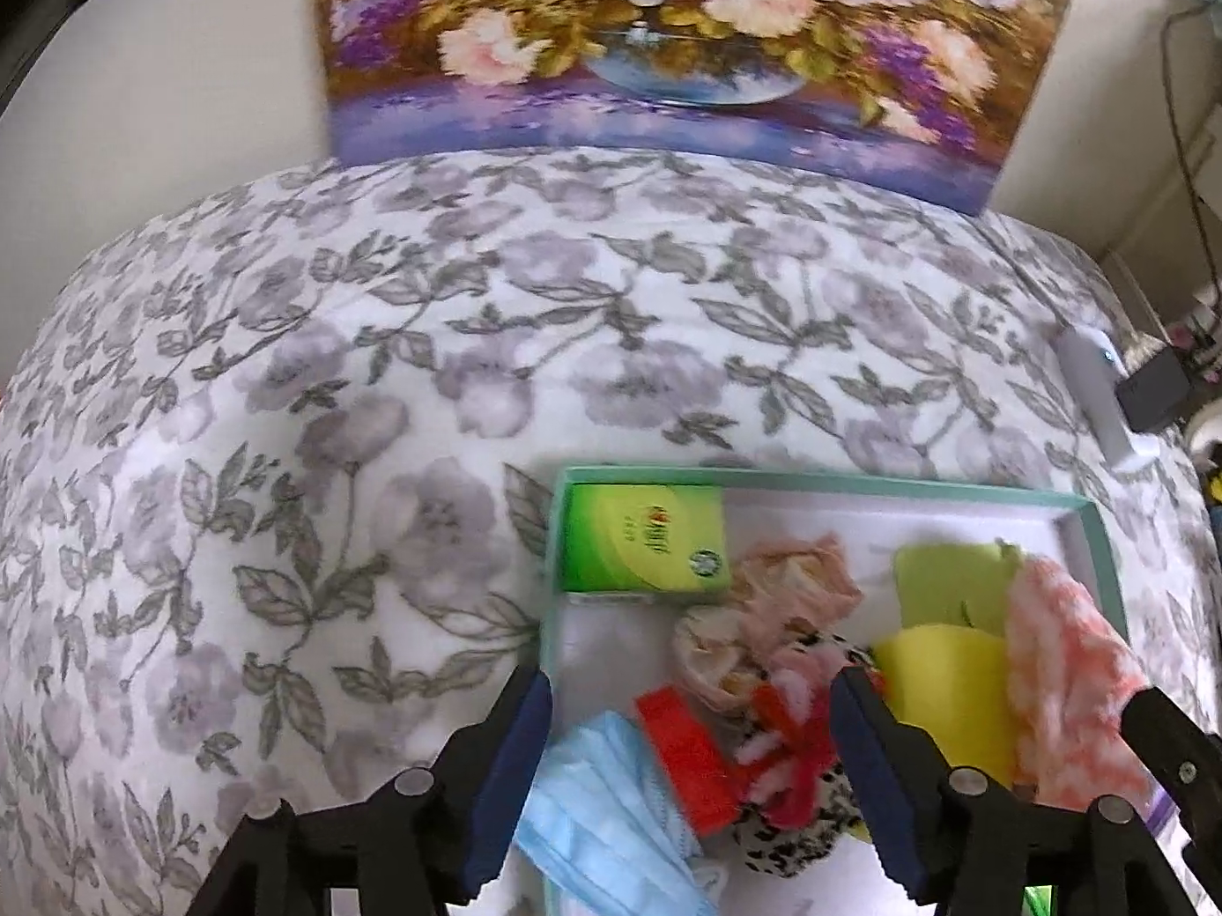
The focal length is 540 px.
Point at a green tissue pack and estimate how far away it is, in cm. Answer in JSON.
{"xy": [632, 538], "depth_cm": 21.1}
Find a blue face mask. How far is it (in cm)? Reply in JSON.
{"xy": [602, 824], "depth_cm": 15.0}
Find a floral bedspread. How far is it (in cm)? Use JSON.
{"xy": [274, 451], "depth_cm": 23.1}
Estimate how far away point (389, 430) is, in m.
0.243
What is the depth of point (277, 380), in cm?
24.6
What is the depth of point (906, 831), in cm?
6.9
